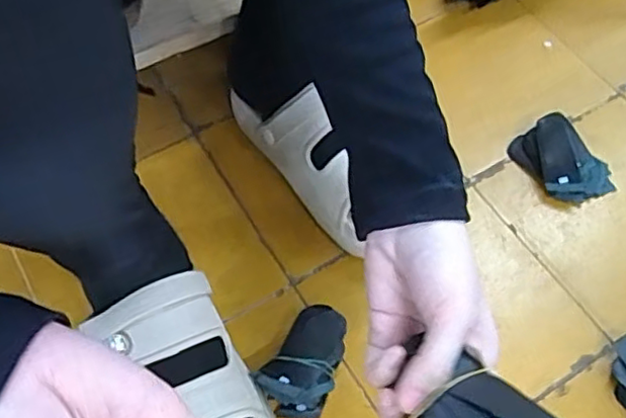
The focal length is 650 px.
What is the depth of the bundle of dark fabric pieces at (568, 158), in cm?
63.1
